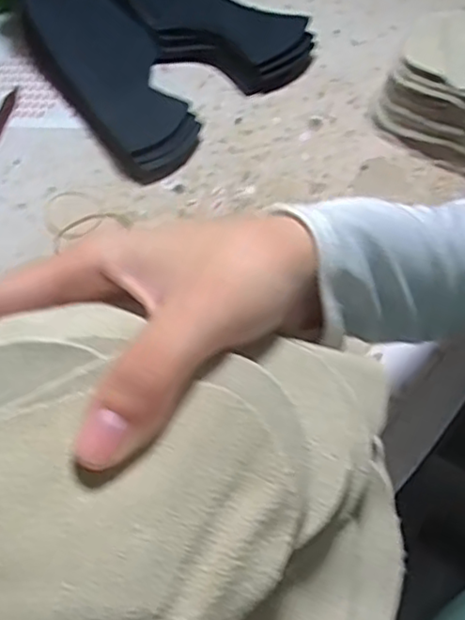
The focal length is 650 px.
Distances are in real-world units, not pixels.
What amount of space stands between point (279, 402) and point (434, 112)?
13.44 inches

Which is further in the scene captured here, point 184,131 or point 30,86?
point 30,86

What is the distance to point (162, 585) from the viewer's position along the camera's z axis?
173 millimetres

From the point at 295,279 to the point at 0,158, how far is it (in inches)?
14.83

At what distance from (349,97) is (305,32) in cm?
7.0

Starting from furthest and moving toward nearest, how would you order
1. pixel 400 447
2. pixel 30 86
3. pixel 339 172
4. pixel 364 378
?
pixel 30 86 → pixel 339 172 → pixel 400 447 → pixel 364 378

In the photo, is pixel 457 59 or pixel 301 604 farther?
pixel 457 59

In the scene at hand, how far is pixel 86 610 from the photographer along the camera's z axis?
0.164m

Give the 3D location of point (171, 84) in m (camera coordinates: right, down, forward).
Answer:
(-0.054, -0.201, 0.560)

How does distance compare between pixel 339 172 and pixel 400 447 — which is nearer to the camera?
pixel 400 447

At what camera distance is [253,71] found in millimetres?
524

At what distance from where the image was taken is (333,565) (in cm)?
20.8

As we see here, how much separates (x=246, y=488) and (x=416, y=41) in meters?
0.382

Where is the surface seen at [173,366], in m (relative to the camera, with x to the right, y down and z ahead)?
(-0.016, 0.015, 0.178)

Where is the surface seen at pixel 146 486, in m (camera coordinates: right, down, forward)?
(-0.023, 0.045, 0.176)

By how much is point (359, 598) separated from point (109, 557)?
8.5 centimetres

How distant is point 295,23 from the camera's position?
539mm

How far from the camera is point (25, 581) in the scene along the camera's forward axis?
0.529 feet

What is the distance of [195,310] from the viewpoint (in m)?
0.188

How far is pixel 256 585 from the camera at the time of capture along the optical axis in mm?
181

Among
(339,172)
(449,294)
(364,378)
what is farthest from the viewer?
(339,172)

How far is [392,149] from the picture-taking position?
50.5 cm

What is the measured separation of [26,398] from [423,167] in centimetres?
39.9
